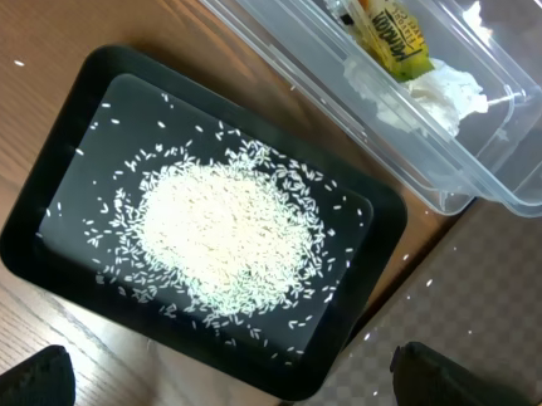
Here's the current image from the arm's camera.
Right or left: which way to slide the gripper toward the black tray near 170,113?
Left
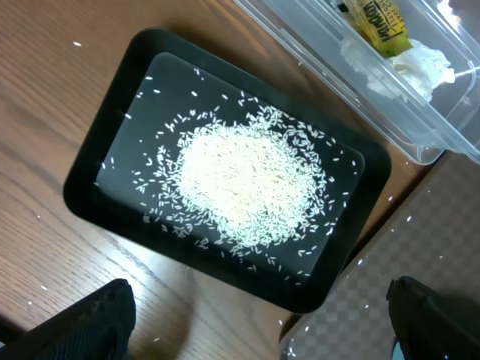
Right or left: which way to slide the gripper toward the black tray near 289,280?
Right
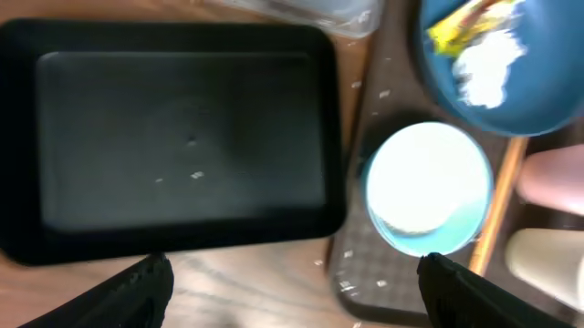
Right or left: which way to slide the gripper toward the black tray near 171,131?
Left
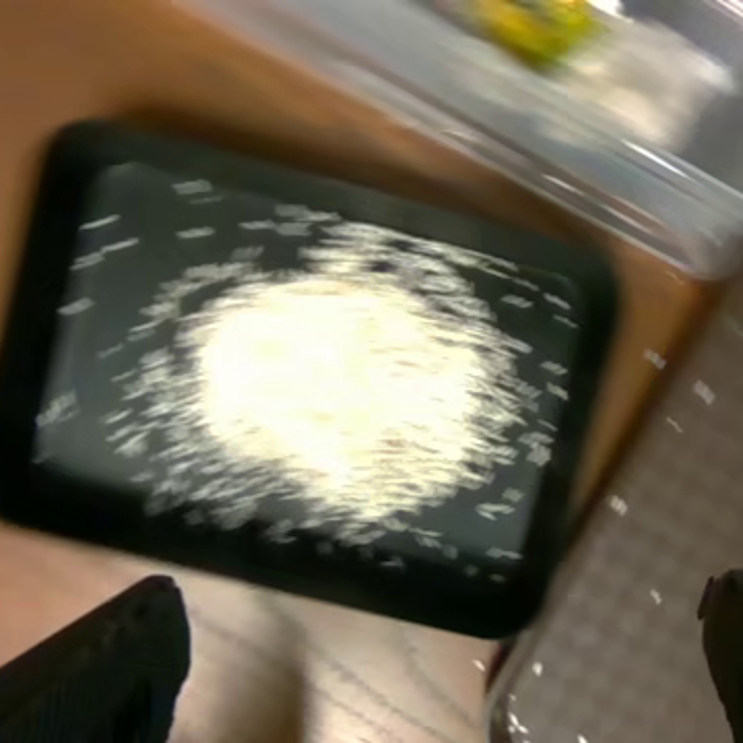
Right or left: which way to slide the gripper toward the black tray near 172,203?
Left
